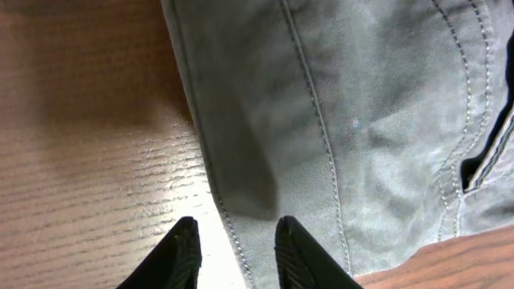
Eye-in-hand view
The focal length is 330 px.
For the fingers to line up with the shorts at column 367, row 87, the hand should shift 4.7cm right.
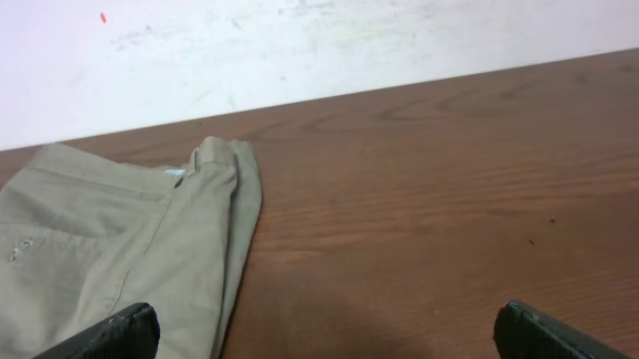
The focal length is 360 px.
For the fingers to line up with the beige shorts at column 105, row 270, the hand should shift 17.7cm left.
